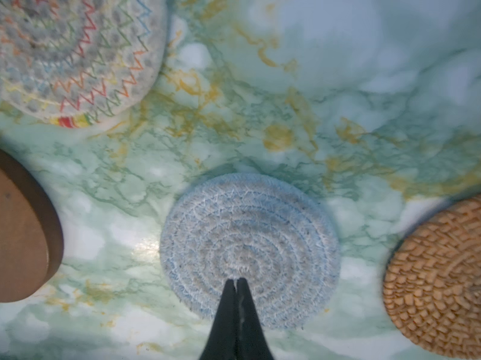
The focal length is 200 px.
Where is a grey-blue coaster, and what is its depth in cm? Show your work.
Pixel: (246, 228)
Edge pixels: (161, 236), (339, 262)
Span in the image = sqrt((339 - 161)**2 + (262 - 236)**2) = 180 px
Physical span ~ 10.2 cm
Depth = focal length * physical span / span in the image = 200 * 10.2 / 180 = 11.3 cm
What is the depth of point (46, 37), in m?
0.095
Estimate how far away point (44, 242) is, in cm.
12.4
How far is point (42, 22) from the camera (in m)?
0.093
